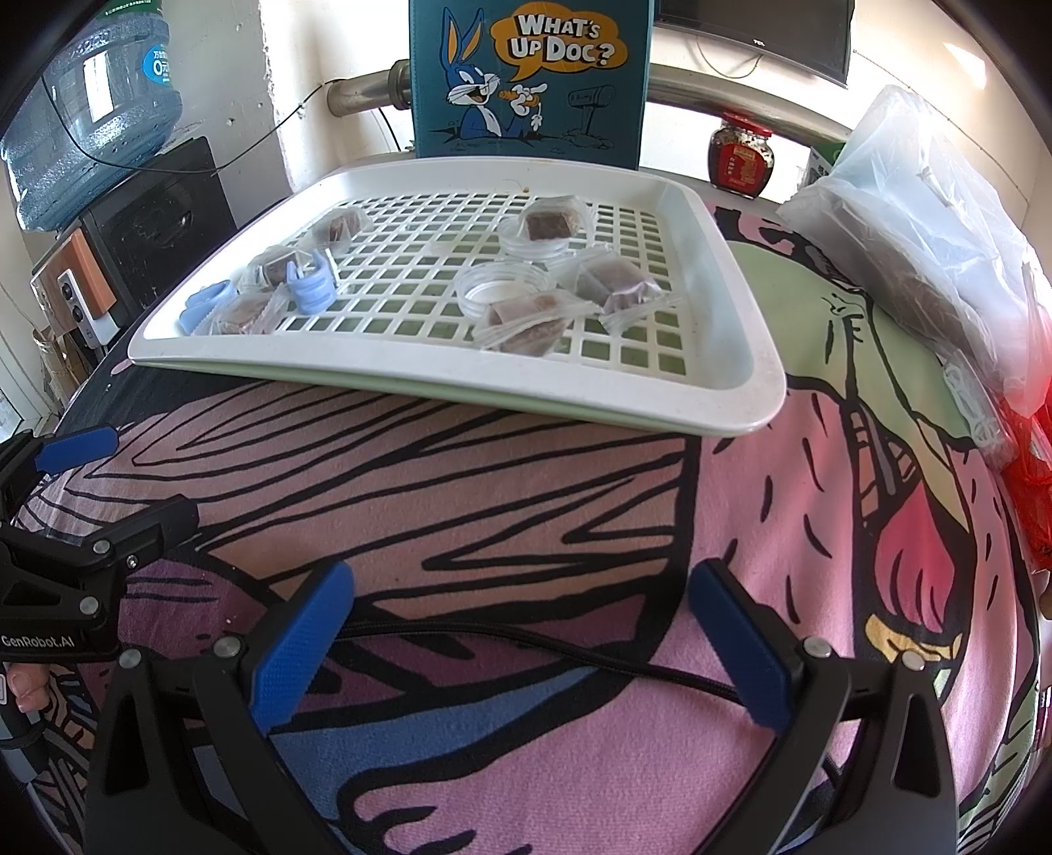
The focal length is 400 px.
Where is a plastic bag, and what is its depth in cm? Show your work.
Pixel: (524, 325)
Edges: (474, 336), (575, 319)
Apparent span = √((575 - 474)² + (336 - 319)²) = 102 px
True span ≈ 3.1 cm
Distance = focal length × true span / apparent span = 400 × 3.1 / 102 = 12.2 cm
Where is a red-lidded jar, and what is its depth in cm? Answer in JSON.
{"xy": [740, 149], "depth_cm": 30.9}
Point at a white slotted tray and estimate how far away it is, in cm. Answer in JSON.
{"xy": [699, 366], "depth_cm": 14.7}
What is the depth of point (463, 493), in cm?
12.7
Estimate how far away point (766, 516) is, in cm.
11.9
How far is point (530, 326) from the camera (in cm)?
11.7
